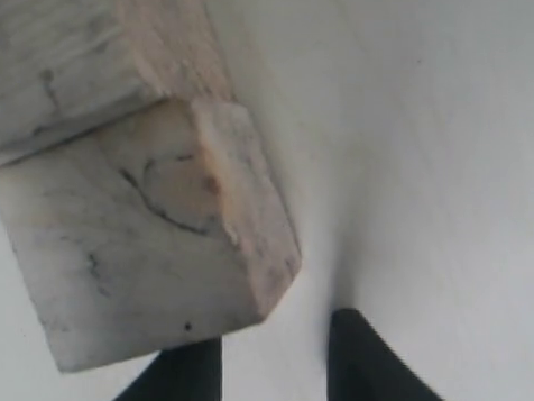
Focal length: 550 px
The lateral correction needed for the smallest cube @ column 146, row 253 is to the left.
